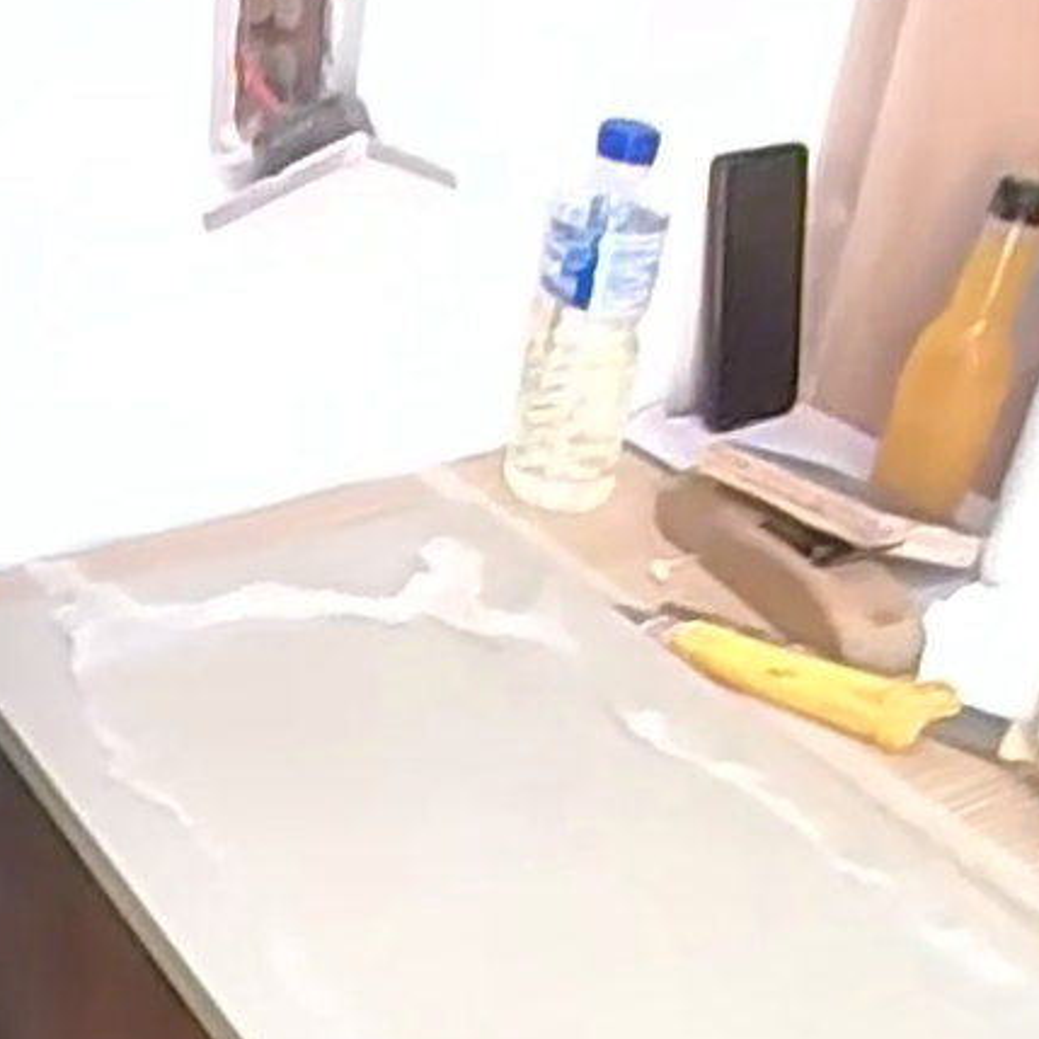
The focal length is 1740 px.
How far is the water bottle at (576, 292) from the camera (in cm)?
100.5
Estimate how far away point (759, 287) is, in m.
1.15
